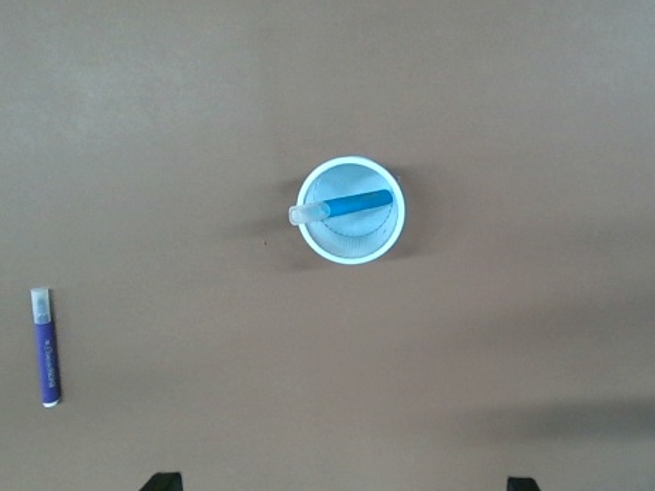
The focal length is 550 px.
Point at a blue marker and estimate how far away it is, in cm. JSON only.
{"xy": [47, 352], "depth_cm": 57.8}
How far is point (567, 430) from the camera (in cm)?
62.7
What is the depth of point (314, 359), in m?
0.60
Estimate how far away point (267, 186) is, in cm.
54.5
